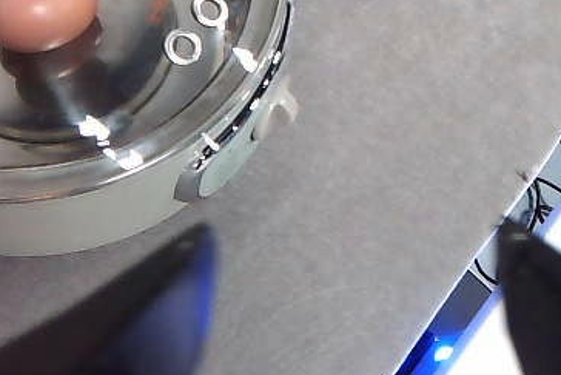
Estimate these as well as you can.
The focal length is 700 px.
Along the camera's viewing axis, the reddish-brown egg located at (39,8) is 0.351 m out.
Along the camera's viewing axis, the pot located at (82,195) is 0.287 m out.
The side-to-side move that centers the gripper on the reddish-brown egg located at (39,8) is 0.157 m left.
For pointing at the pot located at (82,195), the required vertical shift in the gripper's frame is down.
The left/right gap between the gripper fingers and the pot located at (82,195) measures 0.111 m left.
